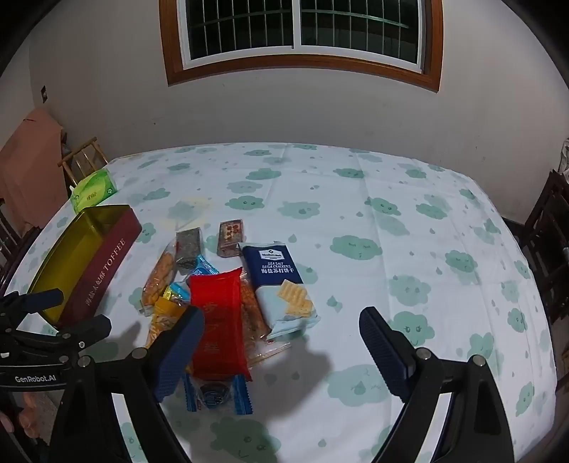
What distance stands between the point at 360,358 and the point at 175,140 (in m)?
1.514

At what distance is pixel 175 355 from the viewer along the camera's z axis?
0.071 metres

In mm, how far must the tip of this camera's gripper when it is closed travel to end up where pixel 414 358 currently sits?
83

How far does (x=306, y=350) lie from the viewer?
0.195 metres

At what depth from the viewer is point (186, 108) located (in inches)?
41.06

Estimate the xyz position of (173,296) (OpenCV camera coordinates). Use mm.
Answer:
(-117, 55, 216)

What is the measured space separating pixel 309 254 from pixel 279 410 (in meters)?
0.187

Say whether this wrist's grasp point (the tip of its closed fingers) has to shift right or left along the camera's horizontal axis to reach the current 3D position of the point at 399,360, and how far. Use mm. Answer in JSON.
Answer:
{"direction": "right", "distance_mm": 43}

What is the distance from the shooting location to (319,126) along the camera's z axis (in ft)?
3.414

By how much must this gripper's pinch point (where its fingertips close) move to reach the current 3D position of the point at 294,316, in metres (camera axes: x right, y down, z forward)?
(0.013, 0.029, 0.067)

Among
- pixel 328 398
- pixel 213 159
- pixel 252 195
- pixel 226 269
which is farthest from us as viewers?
pixel 213 159

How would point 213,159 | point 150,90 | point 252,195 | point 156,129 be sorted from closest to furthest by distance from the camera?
1. point 252,195
2. point 213,159
3. point 150,90
4. point 156,129

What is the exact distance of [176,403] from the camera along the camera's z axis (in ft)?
0.507

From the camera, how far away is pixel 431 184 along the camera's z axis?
15.77 inches

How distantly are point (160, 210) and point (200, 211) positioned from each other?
8.8 cm

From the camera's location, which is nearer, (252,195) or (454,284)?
(454,284)

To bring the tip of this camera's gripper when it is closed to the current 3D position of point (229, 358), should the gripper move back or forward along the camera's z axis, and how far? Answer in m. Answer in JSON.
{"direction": "forward", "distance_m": 0.041}

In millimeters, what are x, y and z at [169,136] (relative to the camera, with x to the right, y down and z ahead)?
(-737, -728, 1189)

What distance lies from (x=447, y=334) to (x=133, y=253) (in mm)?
451

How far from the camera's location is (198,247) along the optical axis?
25.7cm

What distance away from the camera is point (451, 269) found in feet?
0.806

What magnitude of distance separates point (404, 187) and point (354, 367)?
36.7 centimetres

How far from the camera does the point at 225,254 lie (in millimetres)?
272

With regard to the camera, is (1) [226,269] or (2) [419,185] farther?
(2) [419,185]

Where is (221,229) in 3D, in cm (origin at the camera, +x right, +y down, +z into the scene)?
(-7.9, -2.3, 28.5)

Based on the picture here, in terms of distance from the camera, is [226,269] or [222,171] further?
[222,171]

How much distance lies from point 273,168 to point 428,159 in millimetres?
1122
